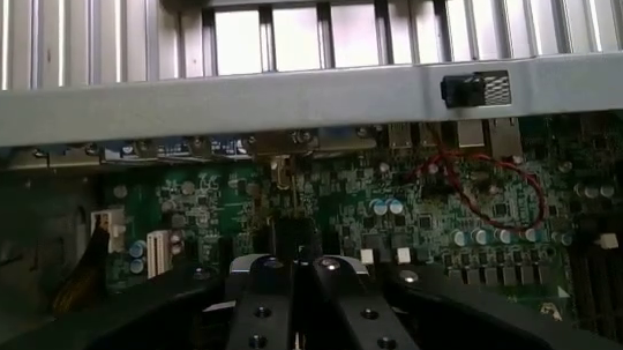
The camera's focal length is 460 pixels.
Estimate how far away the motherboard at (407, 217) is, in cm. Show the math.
Actual span ≈ 27.3 cm
Edge pixels: (124, 217), (580, 217)
Apparent span = 580 - 124 = 456 px
Distance = focal length * actual span / apparent span = 460 * 27.3 / 456 = 27.5 cm
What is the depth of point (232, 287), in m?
0.113
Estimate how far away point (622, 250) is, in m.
0.256
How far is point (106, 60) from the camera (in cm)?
30.4
